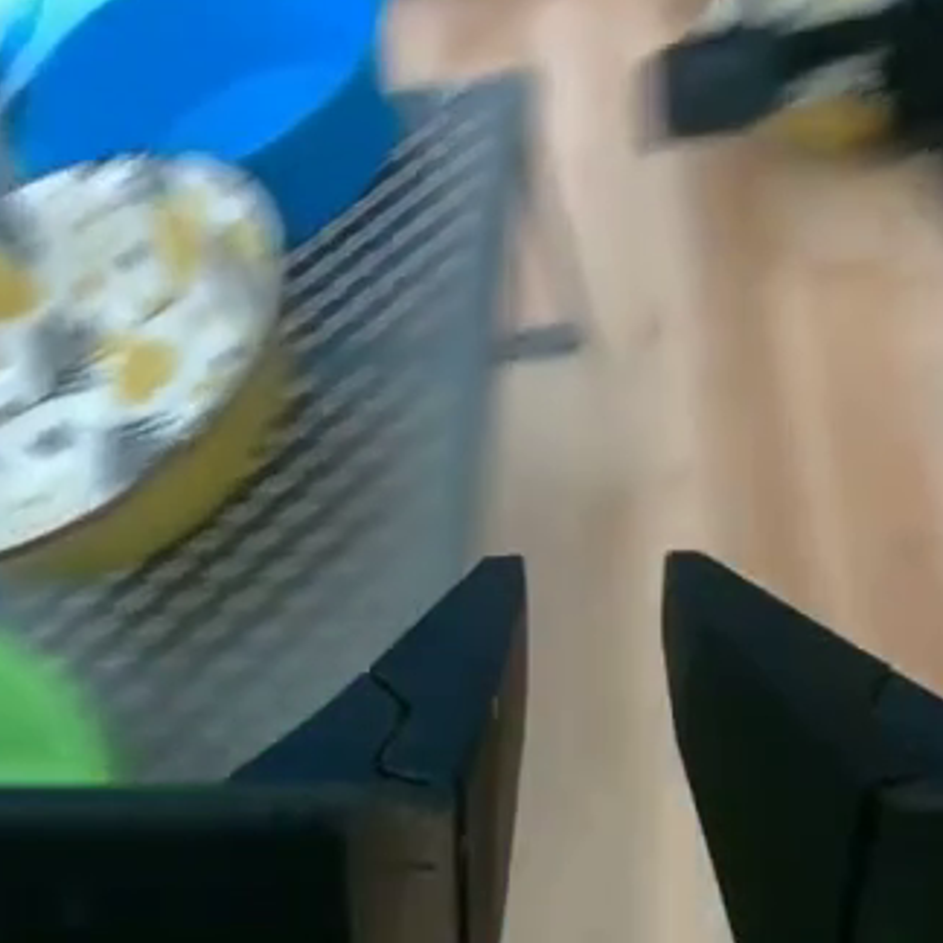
The blue mini bowl at [222, 62], left of the hand or right of it? Tell me briefly. Should be left.
Is the white floral mini bowl at [48, 397] left or right of the robot hand? Tell me briefly. Left for the white floral mini bowl at [48, 397].
Would the jaws have to travel up or down in the wrist-cam image to be aimed directly at the blue mini bowl at [222, 62]? Answer in a sentence. Camera frame says up.
How far in front of the end effector tip, along its axis, is the blue mini bowl at [222, 62]? Answer in centimeters. Tell me briefly. 26.7 cm in the pointing direction.
Would a 40 cm advance of the TCP along its approach vector fall short of the white floral mini bowl at [48, 397]? no
